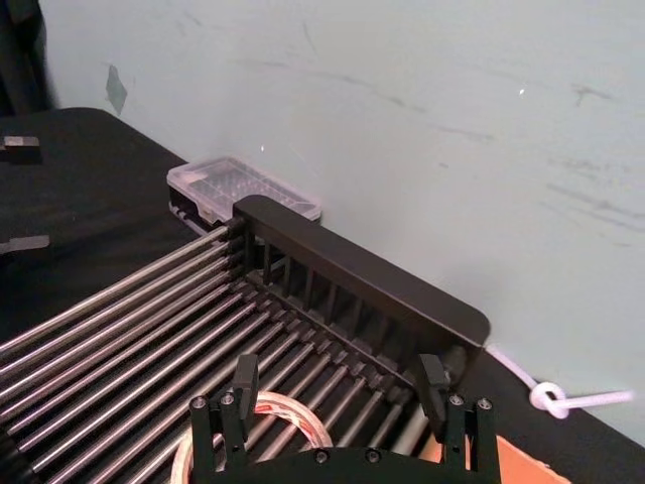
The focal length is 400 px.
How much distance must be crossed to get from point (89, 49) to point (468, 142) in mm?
684

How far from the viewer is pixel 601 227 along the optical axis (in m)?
0.25

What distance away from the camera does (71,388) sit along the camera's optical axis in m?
0.26

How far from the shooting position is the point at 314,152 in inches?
15.82

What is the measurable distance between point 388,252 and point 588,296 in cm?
16.8

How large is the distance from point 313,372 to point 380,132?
20.4 cm

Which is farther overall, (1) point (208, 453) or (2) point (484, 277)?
(2) point (484, 277)

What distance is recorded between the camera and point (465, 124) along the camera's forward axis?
287mm

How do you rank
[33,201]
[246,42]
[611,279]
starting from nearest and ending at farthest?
[611,279] < [246,42] < [33,201]

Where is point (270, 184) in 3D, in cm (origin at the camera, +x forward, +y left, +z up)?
(44.4, 6.1, 7.2)

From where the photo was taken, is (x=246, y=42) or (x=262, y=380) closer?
(x=262, y=380)

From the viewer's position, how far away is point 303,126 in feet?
1.31

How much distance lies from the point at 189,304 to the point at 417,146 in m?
0.23

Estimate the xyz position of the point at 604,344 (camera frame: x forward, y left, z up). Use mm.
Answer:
(280, -199, -69)

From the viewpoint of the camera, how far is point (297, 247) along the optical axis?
0.30m

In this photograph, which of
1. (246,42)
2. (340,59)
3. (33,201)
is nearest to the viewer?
(340,59)

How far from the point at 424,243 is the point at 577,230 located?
0.12m

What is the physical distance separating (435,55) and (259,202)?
0.577 feet

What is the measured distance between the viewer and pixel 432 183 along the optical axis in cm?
32.4

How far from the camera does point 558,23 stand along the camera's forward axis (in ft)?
0.75

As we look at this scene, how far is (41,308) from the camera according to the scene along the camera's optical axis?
0.33m

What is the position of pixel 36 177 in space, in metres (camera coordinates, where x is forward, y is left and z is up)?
(0.492, 0.361, 0.088)

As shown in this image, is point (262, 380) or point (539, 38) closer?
point (539, 38)
